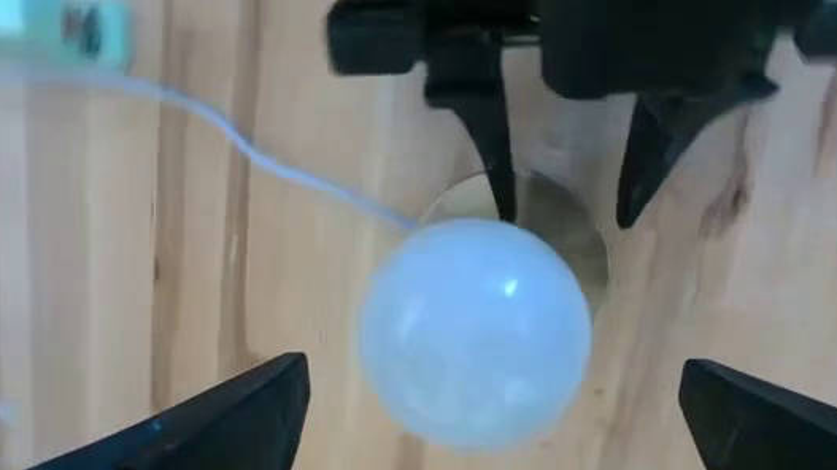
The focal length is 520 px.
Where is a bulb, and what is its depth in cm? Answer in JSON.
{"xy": [455, 386], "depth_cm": 12.4}
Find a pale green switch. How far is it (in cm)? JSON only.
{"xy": [64, 32], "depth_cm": 25.3}
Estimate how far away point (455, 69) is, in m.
0.18
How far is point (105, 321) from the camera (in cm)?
31.2
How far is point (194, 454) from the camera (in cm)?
6.8
